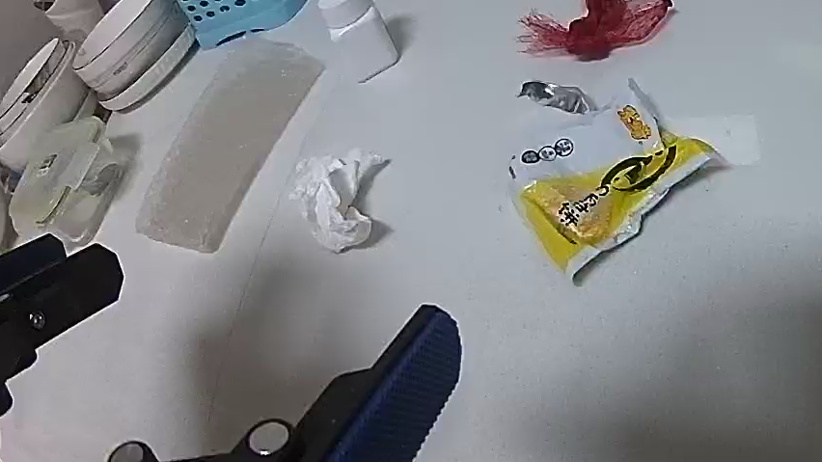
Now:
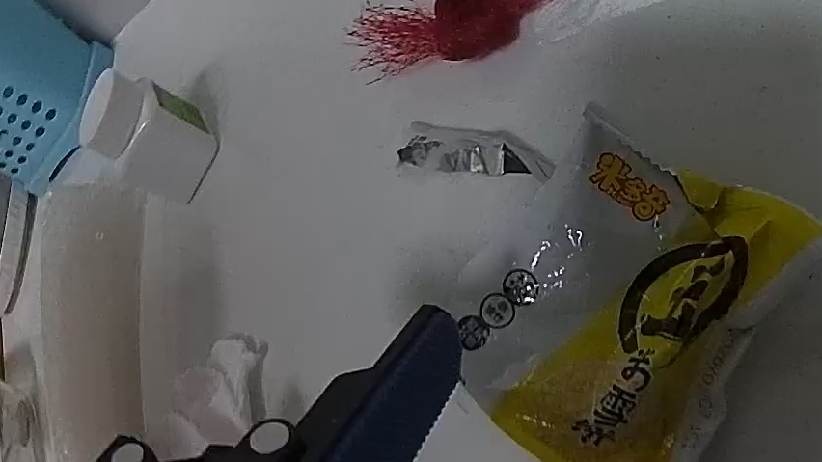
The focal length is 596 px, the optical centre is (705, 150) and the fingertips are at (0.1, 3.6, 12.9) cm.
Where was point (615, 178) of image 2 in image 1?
[629, 118]
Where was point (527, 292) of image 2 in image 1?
[564, 150]
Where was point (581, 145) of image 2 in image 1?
[619, 99]
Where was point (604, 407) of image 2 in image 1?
[579, 205]
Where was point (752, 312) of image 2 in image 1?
[666, 185]
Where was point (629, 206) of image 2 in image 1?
[631, 131]
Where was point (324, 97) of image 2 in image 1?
[487, 53]
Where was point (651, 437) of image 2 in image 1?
[600, 227]
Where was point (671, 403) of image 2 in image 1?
[613, 215]
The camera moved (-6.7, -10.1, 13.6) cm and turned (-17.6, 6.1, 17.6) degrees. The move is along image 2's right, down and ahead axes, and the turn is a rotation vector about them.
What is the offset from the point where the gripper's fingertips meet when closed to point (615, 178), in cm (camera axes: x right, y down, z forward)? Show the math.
Same point in image 1: (629, 118)
Lens distortion: small
Without the rotation = (629, 118) rotated by (17.6, -6.1, -17.6) degrees = (521, -37)
Shift in y = -37 − 178 = -215 px
Pixels from centre = -37 − 150 = -187 px
Depth = (focal length × move down − pixels from centre × move ahead) ÷ shift = (596 × (-10.1) − (-187) × 13.6) ÷ (-215) = (-6019.6 − (-2543.2)) ÷ (-215) = -3476.4 ÷ (-215) = 16.2 cm
Right of the camera = (x − centre x) × depth ÷ focal length = (615 − 705) × 16.2 ÷ 596 = -2.4 cm
Down from the camera = (y − centre y) × depth ÷ focal length = (178 − 150) × 16.2 ÷ 596 = 0.8 cm
Offset = (right, down, depth) − fingertips = (-2.4, 0.8, 16.2) − (0.1, 3.6, 12.9) = (-2.5, -2.8, 3.3) cm
Between the fingers? no
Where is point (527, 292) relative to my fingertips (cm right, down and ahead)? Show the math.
Same point in image 1: (564, 150)
Lens distortion: small
Without the rotation = (564, 150) rotated by (17.6, -6.1, -17.6) degrees = (467, 18)
Shift in y = 18 − 292 = -274 px
Pixels from centre = 18 − 150 = -132 px
Depth = (focal length × move down − pixels from centre × move ahead) ÷ shift = (596 × (-10.1) − (-132) × 13.6) ÷ (-274) = (-6019.6 − (-1795.2)) ÷ (-274) = -4224.4 ÷ (-274) = 15.4 cm
Right of the camera ≈ -4.8 cm
Down from the camera ≈ 3.9 cm
Offset = (right, down, depth) − fingertips = (-4.8, 3.9, 15.4) − (0.1, 3.6, 12.9) = (-4.9, 0.3, 2.5) cm
Between the fingers? no
